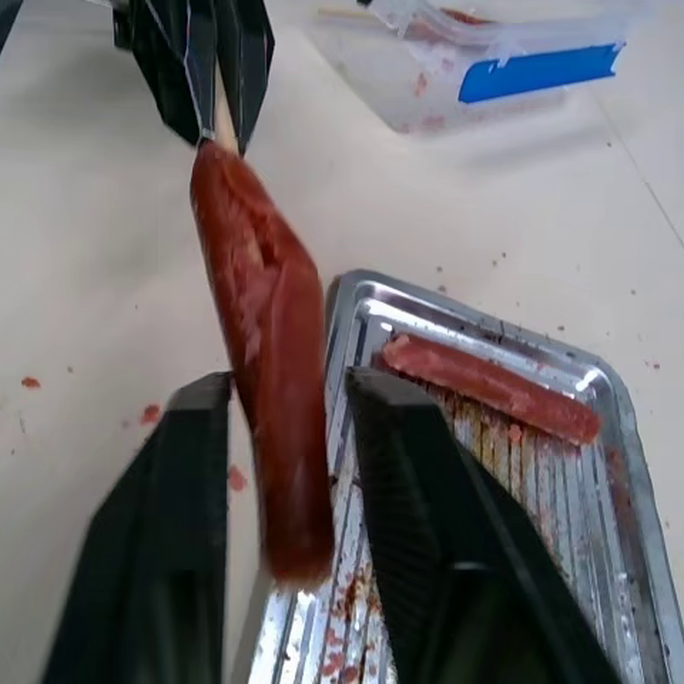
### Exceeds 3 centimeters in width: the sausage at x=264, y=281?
no

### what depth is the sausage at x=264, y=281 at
about 9.4 centimeters

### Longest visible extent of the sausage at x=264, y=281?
about 7.9 centimeters

